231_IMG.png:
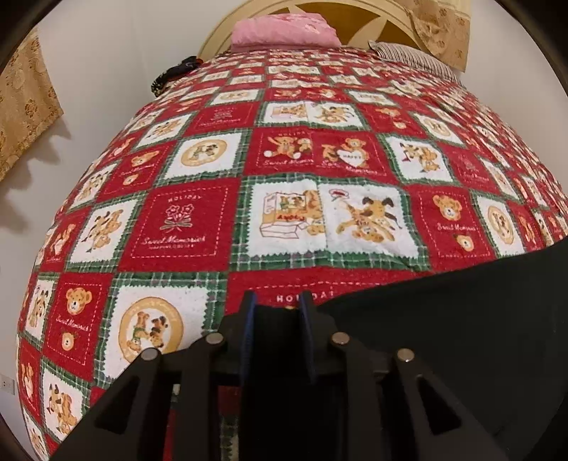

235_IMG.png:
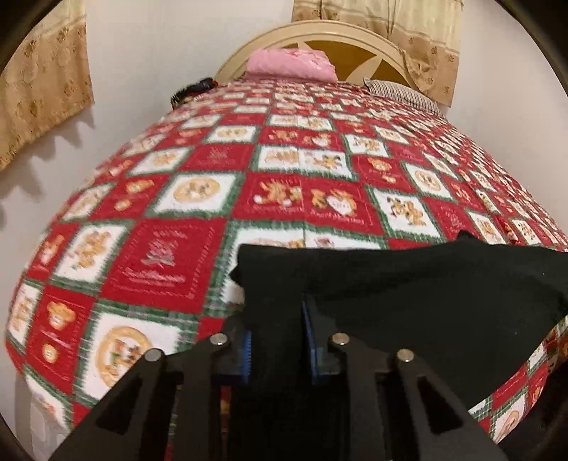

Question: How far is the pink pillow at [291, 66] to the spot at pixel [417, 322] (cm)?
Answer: 140.4 cm

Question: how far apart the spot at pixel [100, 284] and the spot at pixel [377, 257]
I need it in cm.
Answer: 23.2 cm

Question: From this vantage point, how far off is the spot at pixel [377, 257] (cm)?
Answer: 15.2 cm

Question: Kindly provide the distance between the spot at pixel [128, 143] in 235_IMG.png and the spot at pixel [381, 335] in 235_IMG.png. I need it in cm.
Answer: 60.7 cm

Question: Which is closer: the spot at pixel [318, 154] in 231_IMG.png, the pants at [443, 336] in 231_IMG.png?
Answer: the pants at [443, 336] in 231_IMG.png

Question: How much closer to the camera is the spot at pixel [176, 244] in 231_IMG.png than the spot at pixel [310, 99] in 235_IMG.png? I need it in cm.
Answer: 49.8 cm

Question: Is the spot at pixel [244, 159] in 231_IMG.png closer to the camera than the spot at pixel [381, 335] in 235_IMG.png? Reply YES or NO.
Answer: NO

